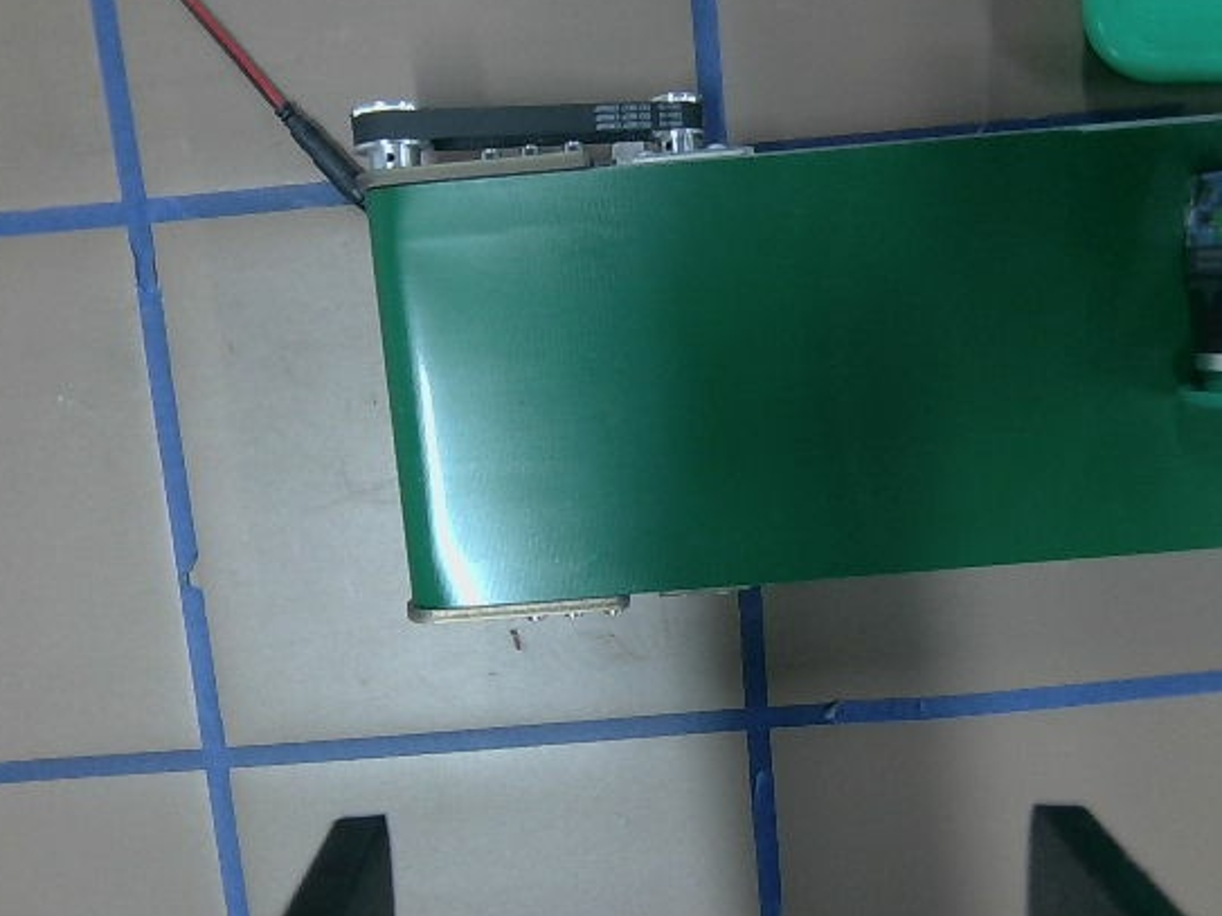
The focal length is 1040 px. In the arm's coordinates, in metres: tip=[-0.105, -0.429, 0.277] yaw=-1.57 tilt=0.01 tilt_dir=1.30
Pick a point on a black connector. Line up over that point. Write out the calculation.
Black connector: at (327, 151)
Where the gripper would land: (666, 554)
Error right in the image ≈ -0.132 m
Error up in the image ≈ 0.154 m
Image right, in the arm's axes = (cos(yaw), sin(yaw)) = (cos(-1.57), sin(-1.57)) = (0.001, -1.000)
Image up, in the arm's axes = (-sin(yaw), cos(yaw)) = (1.000, 0.001)
Move = error right × image right + error up × image up = -0.132 × (0.001, -1.000) + 0.154 × (1.000, 0.001) = (0.154, 0.132) m
New position = tip + move = (-0.105, -0.429) + (0.154, 0.132) = (0.049, -0.297) m
Distance to move = √(0.154² + 0.132²) = 0.203 m
Lined up already (within 0.02 m)? 0.203 ≥ 0.02, so no
